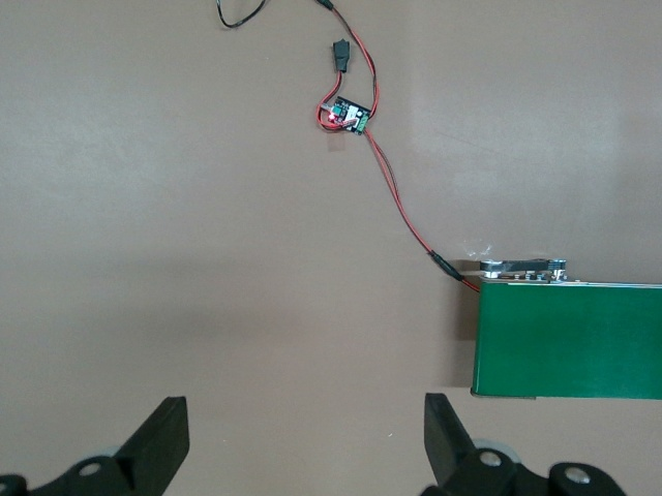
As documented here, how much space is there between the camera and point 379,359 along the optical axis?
0.58 metres

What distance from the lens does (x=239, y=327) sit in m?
0.58

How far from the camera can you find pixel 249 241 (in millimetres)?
563

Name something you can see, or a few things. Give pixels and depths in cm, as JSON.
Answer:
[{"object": "dark-green conveyor belt", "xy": [568, 342], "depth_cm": 50.7}, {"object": "small circuit board", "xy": [344, 115], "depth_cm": 52.9}]

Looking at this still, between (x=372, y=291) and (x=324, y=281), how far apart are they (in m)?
0.07

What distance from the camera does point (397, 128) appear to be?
1.773ft

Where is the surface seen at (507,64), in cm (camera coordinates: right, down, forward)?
(23.0, -25.0, 52.8)

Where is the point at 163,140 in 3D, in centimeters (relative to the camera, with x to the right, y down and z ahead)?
(-23.2, -15.4, 54.4)

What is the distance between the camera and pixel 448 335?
580mm

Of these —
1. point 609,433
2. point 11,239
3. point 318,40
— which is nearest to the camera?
point 318,40

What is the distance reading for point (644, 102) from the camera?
21.02 inches

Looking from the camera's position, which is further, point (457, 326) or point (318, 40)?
point (457, 326)

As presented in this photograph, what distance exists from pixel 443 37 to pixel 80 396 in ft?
2.38

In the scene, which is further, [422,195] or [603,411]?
[603,411]

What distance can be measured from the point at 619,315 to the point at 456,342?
0.20 m

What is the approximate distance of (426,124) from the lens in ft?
1.77

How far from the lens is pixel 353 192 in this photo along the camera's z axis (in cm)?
55.3

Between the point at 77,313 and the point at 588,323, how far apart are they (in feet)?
2.29
